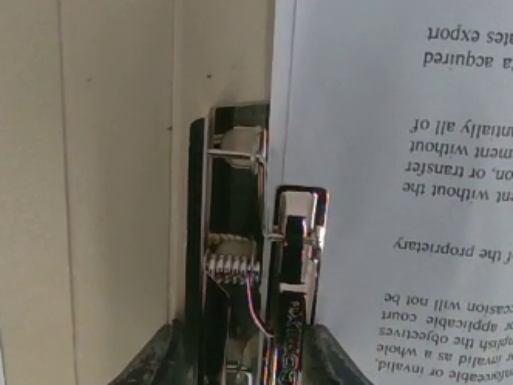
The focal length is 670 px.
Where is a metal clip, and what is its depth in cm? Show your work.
Pixel: (251, 257)
Edge pixels: (186, 314), (313, 319)
Apparent size = √((313 − 186)² + (319 − 314)²) = 127 px
Actual size ≈ 2.7 cm
Depth = focal length × actual size / apparent size = 670 × 2.7 / 127 = 14.2 cm
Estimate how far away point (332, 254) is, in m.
0.14
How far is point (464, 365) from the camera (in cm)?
15.9
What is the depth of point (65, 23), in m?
0.12
